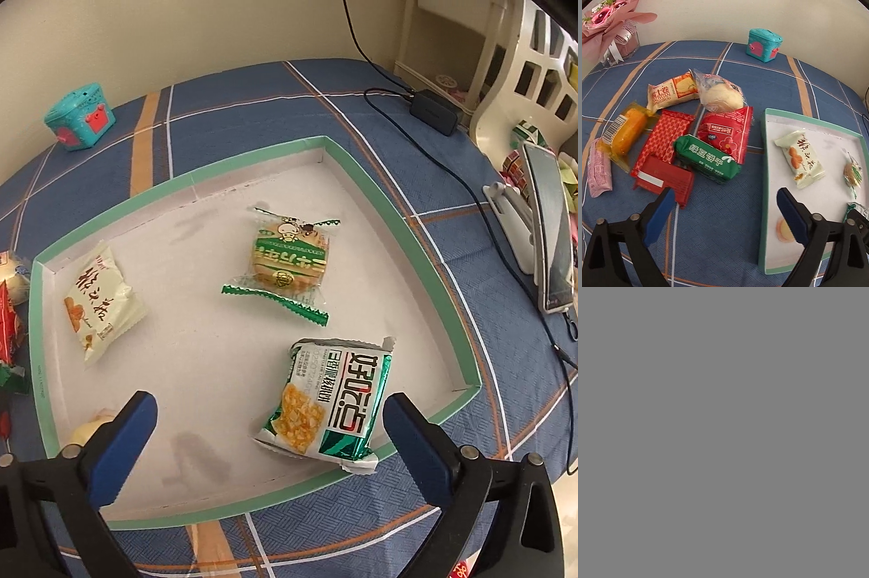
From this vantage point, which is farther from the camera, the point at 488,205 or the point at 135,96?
the point at 135,96

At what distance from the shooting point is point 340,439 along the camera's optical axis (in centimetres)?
11.3

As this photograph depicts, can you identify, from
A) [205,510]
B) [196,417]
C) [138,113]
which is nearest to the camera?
[205,510]

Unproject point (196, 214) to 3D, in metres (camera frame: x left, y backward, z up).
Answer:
(0.075, -0.211, 0.063)

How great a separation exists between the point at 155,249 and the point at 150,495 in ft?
0.608

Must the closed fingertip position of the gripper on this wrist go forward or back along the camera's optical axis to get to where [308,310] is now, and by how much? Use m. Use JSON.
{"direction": "forward", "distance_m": 0.041}

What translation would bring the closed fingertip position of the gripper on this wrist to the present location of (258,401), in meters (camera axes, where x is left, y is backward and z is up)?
(0.009, -0.030, -0.021)

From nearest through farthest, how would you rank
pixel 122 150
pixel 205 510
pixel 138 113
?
pixel 205 510 → pixel 122 150 → pixel 138 113

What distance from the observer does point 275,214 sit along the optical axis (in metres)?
0.207

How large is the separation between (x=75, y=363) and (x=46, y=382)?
0.031 metres

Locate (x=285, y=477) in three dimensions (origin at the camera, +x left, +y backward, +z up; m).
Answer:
(0.000, -0.136, -0.112)

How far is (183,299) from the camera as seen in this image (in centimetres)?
18.1

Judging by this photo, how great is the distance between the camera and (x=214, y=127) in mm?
261

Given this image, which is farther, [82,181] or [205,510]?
[82,181]

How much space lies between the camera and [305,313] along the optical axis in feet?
0.539

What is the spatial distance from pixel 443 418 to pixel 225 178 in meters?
0.233

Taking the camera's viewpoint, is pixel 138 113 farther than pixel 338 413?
Yes

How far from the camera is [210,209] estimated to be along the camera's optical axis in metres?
0.213

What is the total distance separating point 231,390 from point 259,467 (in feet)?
0.172

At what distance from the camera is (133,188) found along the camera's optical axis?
22.8cm

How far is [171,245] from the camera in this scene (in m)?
0.199

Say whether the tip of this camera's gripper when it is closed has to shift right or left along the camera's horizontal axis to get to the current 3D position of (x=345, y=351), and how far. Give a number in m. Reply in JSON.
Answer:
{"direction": "right", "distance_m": 0.039}

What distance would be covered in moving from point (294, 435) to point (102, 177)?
0.315m

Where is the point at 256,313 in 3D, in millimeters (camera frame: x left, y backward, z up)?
(21, -177, -16)

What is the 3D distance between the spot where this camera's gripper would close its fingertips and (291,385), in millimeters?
16

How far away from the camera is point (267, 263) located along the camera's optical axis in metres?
0.165

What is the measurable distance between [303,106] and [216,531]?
1.368 feet
